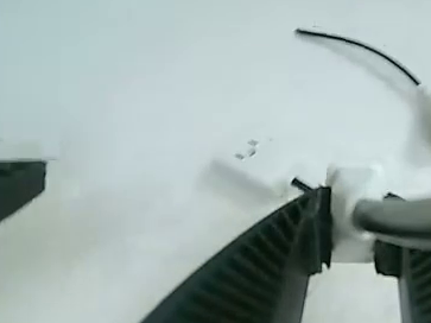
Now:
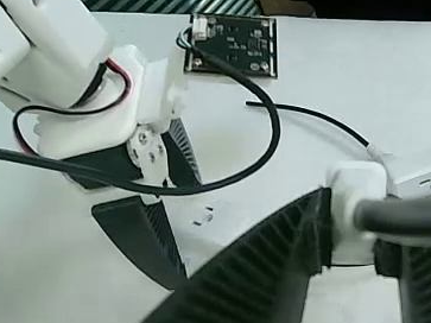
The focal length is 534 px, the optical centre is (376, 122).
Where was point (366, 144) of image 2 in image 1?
[417, 83]
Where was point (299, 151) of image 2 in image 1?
[347, 87]
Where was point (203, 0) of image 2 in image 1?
out of view
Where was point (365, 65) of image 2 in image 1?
[419, 0]
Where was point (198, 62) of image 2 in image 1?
moved
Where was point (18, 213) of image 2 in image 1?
[72, 120]
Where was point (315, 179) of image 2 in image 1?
[362, 114]
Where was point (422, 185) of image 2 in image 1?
out of view
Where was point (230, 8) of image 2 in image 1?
out of view
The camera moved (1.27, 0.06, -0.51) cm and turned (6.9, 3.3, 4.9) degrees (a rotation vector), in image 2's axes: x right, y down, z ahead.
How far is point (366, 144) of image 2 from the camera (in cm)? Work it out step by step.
Same point in image 1: (417, 83)
Lens distortion: small
Without the rotation = (417, 83) rotated by (-6.9, -3.3, -4.9) degrees = (385, 145)
Disparity in x = 385 − 366 = 19 px
Pixels from centre = 385 − 376 = 9 px
Depth = (focal length × move right − pixels from centre × move ahead) / disparity = (534 × 1.27 − 9 × (-0.51)) / 19 = (678.18 − (-4.59)) / 19 = 682.77 / 19 = 35.9 cm
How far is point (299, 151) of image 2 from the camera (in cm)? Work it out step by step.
Same point in image 1: (347, 87)
Lens distortion: small
Without the rotation = (347, 87) rotated by (-6.9, -3.3, -4.9) degrees = (316, 155)
Disparity in x = 316 − 299 = 17 px
Pixels from centre = 316 − 376 = -60 px
Depth = (focal length × move right − pixels from centre × move ahead) / disparity = (534 × 1.27 − (-60) × (-0.51)) / 17 = (678.18 − 30.6) / 17 = 647.58 / 17 = 38.1 cm
